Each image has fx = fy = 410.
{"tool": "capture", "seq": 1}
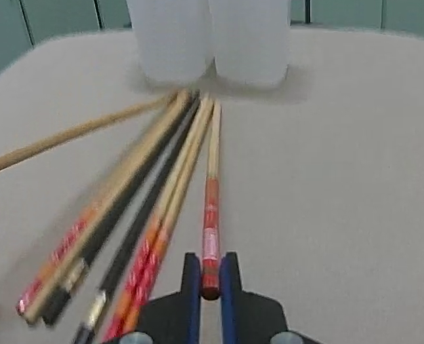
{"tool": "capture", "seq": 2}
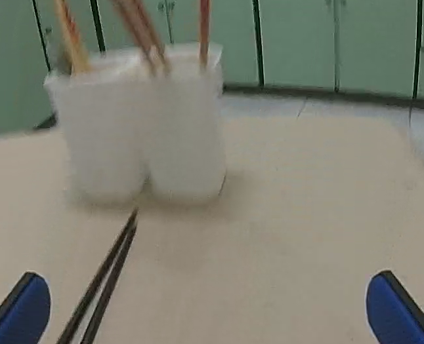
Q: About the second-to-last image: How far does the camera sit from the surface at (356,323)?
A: Approx. 0.170 m
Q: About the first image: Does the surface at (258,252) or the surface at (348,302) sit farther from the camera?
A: The surface at (258,252)
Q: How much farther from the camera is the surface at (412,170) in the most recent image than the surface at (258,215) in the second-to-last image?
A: 0.119 m
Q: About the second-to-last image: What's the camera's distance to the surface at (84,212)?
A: Approx. 0.249 m
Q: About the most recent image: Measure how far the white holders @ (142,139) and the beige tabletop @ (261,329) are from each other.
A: Approx. 0.193 m
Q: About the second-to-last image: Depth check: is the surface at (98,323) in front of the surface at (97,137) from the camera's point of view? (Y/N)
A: Y
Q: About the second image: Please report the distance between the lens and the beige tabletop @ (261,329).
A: Approx. 0.229 m
